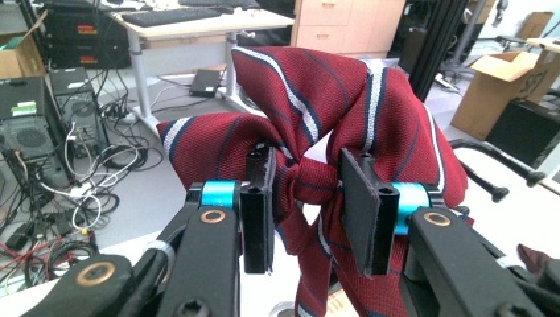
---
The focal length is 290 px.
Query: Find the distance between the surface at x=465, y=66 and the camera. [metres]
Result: Approximately 3.31 m
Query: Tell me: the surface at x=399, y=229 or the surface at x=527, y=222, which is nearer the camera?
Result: The surface at x=399, y=229
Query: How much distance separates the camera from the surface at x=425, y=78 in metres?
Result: Approximately 1.30 m
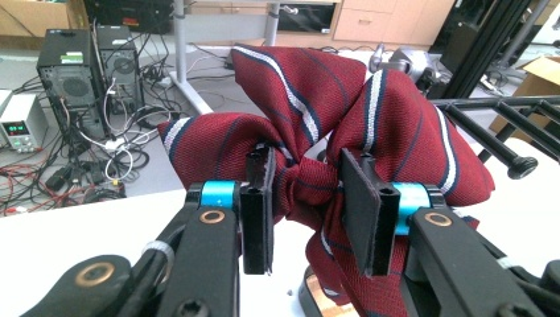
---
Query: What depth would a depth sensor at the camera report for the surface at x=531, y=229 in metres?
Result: Approximately 0.38 m
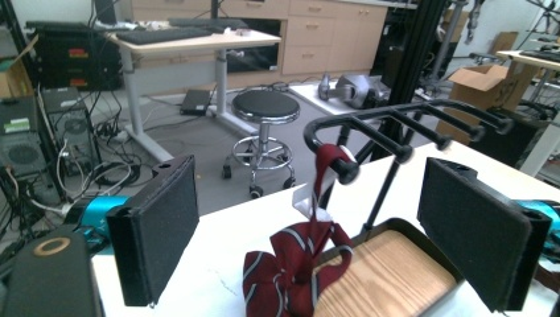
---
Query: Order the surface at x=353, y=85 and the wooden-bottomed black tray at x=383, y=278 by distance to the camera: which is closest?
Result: The wooden-bottomed black tray at x=383, y=278
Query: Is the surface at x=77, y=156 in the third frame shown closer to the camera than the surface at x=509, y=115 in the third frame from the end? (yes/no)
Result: Yes
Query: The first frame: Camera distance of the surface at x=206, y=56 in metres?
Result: Approximately 1.77 m
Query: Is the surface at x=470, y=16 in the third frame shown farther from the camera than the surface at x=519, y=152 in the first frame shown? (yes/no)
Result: Yes
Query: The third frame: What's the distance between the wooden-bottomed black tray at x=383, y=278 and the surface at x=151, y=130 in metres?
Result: Approximately 1.87 m
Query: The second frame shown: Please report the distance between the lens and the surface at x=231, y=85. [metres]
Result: Approximately 1.90 m
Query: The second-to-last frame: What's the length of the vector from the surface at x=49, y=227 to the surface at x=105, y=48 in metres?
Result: Approximately 1.24 m
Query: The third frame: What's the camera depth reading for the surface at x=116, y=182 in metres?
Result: Approximately 1.38 m
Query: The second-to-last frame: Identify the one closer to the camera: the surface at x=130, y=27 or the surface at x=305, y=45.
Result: The surface at x=130, y=27
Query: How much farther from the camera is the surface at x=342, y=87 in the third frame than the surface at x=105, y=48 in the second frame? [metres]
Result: 1.18 m
